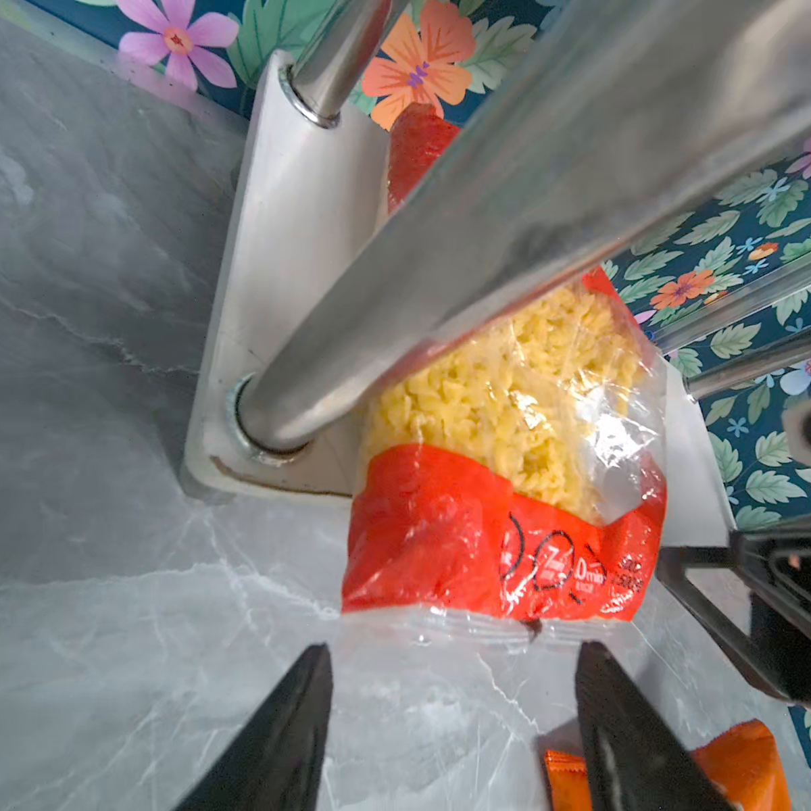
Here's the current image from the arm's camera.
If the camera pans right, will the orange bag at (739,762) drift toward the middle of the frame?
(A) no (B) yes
B
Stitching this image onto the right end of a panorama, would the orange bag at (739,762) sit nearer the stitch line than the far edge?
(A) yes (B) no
B
